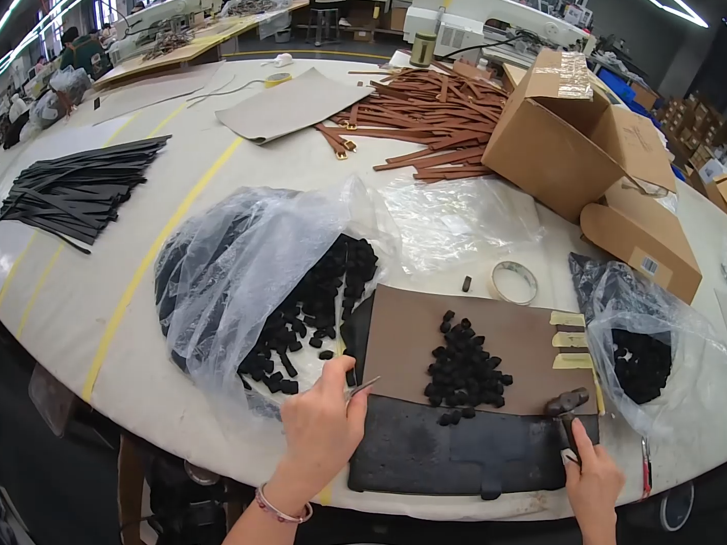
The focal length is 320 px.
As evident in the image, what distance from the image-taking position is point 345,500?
294mm

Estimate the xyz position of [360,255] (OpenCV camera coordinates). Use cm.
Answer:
(-0.4, -2.5, 47.0)

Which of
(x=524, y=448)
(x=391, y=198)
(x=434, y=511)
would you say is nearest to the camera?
(x=434, y=511)

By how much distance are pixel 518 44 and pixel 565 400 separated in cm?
155.2

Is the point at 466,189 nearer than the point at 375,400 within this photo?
No

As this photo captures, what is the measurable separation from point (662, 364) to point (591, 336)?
279mm

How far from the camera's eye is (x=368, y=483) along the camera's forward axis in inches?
11.61

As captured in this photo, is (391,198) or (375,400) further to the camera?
(391,198)

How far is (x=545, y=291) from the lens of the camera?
46.3 centimetres

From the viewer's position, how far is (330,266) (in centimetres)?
44.7

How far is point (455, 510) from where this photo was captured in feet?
0.936

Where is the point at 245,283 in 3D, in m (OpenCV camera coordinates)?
(-0.123, 0.011, 0.312)

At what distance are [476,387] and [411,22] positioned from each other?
1486 mm

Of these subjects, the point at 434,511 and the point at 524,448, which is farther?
the point at 524,448

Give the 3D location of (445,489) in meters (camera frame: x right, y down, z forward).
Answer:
(0.086, 0.249, 0.290)

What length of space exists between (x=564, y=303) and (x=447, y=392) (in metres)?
0.286

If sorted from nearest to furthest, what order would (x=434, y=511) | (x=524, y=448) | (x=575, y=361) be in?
(x=434, y=511), (x=524, y=448), (x=575, y=361)

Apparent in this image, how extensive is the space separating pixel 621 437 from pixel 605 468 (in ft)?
0.606

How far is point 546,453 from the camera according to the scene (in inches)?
12.19

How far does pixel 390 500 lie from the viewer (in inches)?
11.51

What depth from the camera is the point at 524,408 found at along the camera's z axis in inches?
13.46

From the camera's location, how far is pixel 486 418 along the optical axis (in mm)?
336

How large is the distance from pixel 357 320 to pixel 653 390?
0.552 meters
